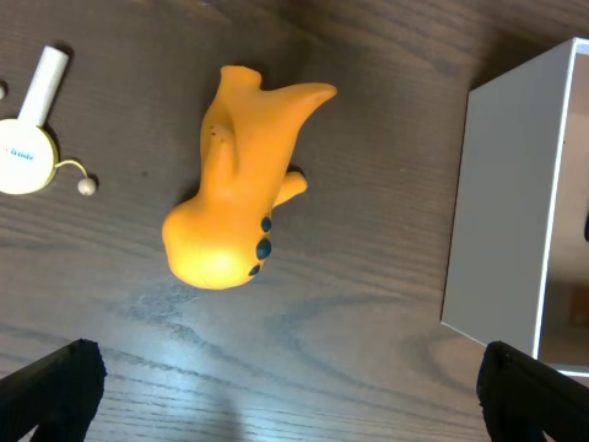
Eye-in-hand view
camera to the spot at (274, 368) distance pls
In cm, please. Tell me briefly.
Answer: Roughly 30.3 cm from the viewpoint.
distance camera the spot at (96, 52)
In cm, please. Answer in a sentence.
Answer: The camera is 27.7 cm from the spot at (96, 52).
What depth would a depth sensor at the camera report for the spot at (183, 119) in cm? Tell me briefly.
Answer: 28.8 cm.
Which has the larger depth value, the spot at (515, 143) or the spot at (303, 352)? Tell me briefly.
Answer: The spot at (303, 352), I'd say.
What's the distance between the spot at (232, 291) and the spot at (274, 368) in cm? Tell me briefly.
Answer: approx 6.8 cm
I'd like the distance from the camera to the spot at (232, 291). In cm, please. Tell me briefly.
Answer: Roughly 29.6 cm.
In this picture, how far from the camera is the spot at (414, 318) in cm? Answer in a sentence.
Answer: That's 31.9 cm.
